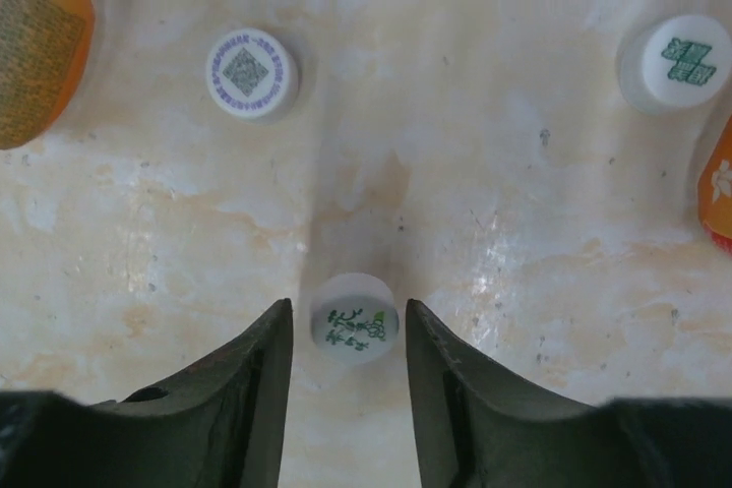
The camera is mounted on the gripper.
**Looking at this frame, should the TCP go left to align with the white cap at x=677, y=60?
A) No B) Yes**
A)

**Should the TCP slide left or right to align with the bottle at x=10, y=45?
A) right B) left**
B)

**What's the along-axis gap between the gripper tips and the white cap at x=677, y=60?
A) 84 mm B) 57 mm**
B)

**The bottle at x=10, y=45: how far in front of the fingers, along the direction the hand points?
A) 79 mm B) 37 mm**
B)

